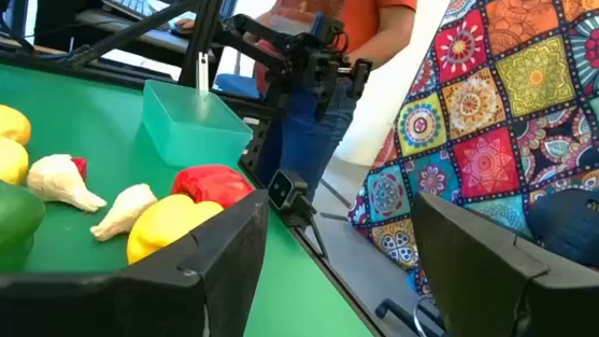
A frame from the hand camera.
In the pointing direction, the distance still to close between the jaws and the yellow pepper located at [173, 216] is 16cm.
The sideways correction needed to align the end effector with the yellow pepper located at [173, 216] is 12cm left.
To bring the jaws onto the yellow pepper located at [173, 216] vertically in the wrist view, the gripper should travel 10cm down.
